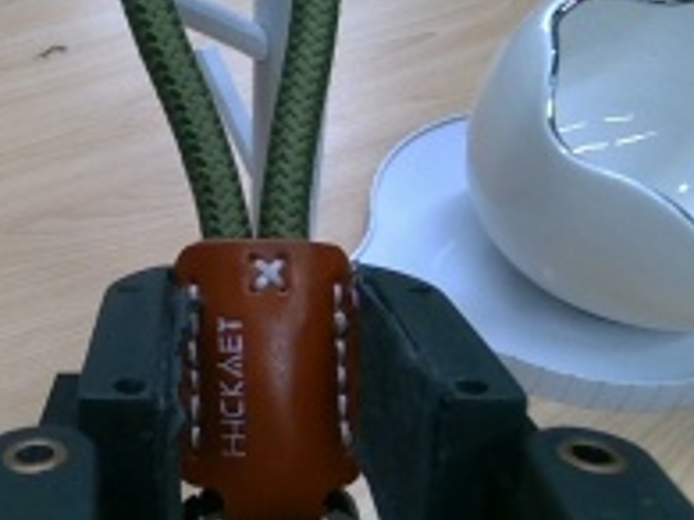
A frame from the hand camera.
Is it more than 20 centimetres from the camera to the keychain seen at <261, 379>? no
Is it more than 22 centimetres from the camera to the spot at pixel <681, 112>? yes
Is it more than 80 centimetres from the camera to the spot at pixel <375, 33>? no
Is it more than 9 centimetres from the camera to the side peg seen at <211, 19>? yes
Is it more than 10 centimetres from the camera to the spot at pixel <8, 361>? yes
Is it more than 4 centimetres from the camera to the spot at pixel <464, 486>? yes
